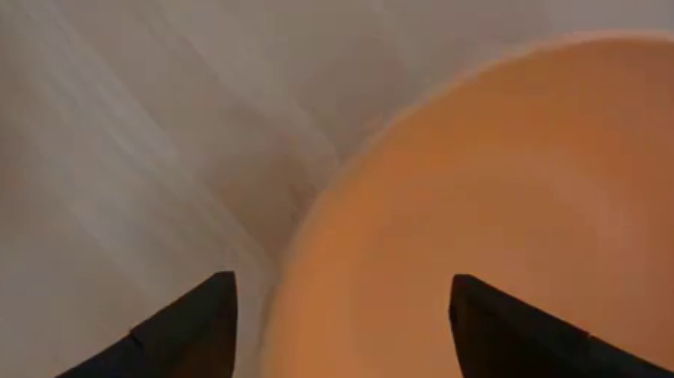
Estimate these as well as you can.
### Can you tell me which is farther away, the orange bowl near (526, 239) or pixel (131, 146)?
the orange bowl near (526, 239)

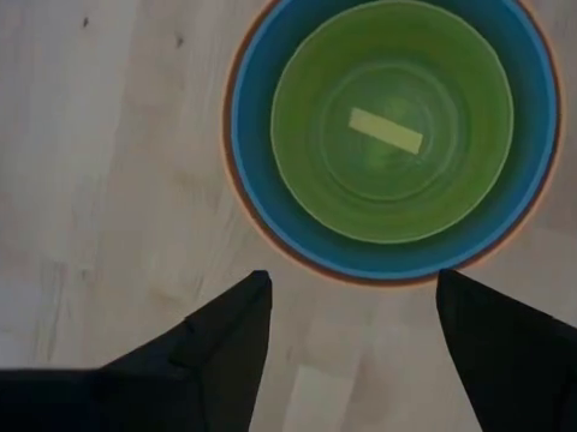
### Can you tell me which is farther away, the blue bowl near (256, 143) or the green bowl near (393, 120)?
the green bowl

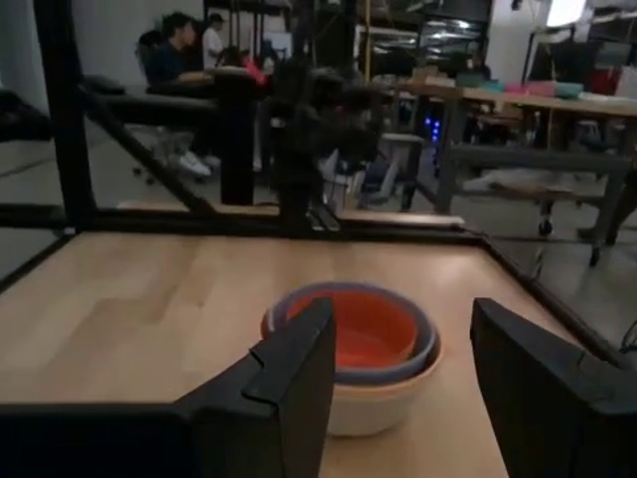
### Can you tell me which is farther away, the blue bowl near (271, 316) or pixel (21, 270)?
pixel (21, 270)

